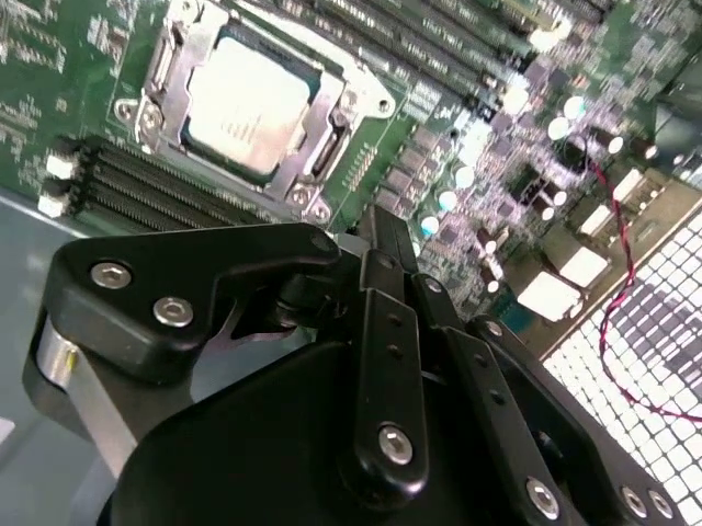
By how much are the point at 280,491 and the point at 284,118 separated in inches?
5.91

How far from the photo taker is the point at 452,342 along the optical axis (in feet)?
0.326

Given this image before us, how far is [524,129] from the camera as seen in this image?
0.184 meters

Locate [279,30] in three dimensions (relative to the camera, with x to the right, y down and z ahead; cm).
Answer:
(-2.7, -8.8, 16.6)

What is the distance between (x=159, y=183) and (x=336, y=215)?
0.271 ft

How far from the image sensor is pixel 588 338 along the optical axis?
180 millimetres

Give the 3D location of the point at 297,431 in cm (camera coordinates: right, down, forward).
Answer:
(-0.8, 2.7, 6.8)

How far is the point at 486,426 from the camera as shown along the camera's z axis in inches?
3.02

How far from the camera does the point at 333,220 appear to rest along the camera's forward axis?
20.8 centimetres

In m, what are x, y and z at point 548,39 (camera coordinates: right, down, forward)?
(0.070, -0.077, 0.151)

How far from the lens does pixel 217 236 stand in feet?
0.321

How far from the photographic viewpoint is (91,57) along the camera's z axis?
176 millimetres

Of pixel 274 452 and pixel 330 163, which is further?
pixel 330 163

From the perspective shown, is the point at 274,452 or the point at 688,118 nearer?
the point at 274,452

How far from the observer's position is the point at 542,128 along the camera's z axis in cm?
18.3

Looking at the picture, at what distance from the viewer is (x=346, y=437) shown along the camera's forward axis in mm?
65

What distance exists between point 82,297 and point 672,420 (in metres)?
0.165

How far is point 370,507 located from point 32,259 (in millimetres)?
189

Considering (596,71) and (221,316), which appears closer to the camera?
(221,316)

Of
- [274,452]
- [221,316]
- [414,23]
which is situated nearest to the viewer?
[274,452]

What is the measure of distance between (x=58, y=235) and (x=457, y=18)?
0.198 meters

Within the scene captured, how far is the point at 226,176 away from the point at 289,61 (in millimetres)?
57

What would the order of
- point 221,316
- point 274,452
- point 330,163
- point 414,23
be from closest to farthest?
1. point 274,452
2. point 221,316
3. point 414,23
4. point 330,163
